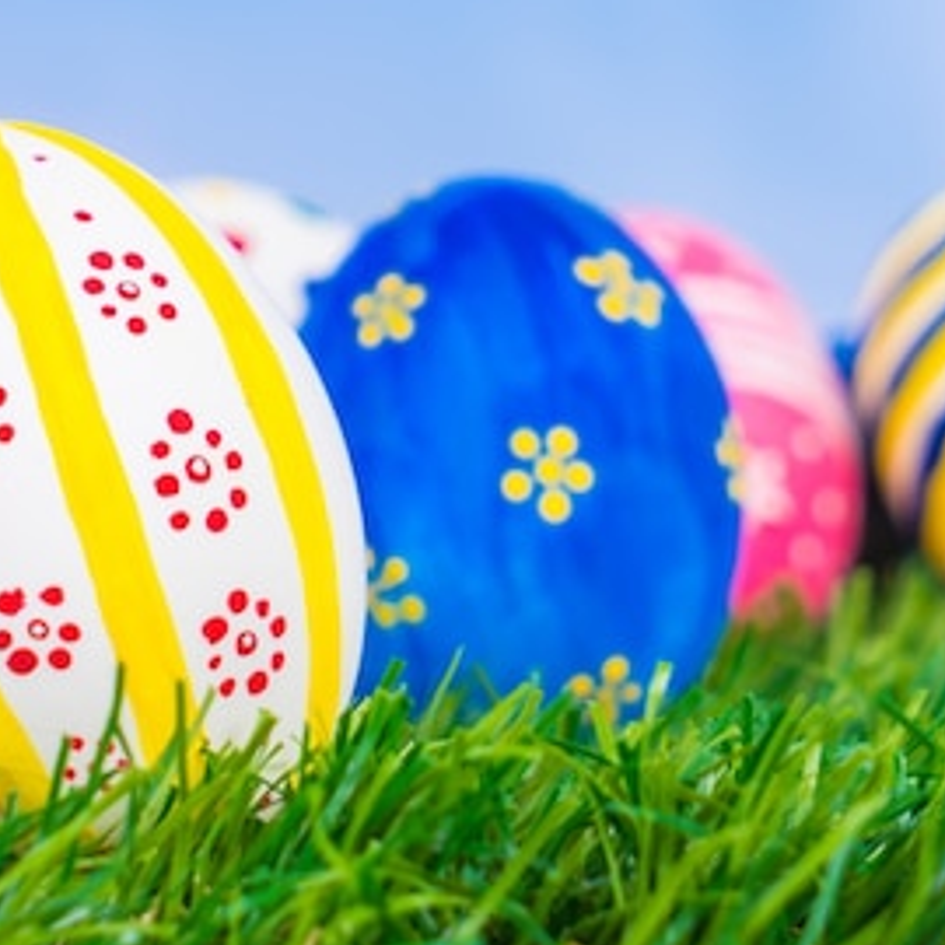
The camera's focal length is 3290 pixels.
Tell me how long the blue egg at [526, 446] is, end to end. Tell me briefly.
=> I'd say 4.6 cm.
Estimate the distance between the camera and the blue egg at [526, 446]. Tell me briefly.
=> About 27.2 cm from the camera.
